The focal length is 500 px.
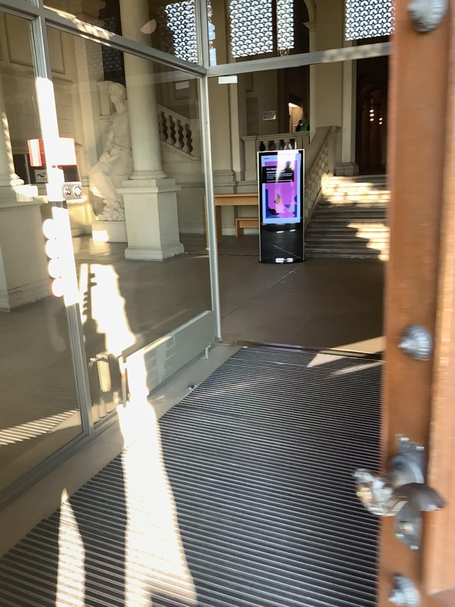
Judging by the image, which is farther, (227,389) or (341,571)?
(227,389)

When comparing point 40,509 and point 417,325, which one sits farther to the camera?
point 40,509

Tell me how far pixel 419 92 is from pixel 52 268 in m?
2.39

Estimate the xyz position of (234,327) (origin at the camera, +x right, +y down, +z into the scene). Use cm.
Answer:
(8, 30, 497)

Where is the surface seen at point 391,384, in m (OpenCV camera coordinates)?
(0.30, 0.16, 0.91)

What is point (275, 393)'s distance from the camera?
3541mm

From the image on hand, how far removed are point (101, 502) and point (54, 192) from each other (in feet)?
5.25

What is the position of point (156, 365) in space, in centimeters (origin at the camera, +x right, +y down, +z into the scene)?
(-50, 49, 362)

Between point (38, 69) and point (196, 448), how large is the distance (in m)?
2.17

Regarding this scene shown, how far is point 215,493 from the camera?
246 cm

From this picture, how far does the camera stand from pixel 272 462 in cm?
270

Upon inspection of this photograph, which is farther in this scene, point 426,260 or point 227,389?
point 227,389

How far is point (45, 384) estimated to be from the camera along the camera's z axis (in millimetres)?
3855

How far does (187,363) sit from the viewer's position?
13.4ft

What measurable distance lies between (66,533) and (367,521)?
1315 mm

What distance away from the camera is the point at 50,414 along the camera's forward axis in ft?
11.0

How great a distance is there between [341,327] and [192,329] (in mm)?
1593

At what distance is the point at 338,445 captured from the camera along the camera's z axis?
283 cm

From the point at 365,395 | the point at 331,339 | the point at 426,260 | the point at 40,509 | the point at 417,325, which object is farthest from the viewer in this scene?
the point at 331,339

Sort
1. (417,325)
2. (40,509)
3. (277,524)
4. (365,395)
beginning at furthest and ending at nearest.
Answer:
(365,395), (40,509), (277,524), (417,325)

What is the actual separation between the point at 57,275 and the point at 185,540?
152 centimetres

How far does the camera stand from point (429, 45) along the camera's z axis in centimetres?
74

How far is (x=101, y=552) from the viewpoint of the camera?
2.10 meters
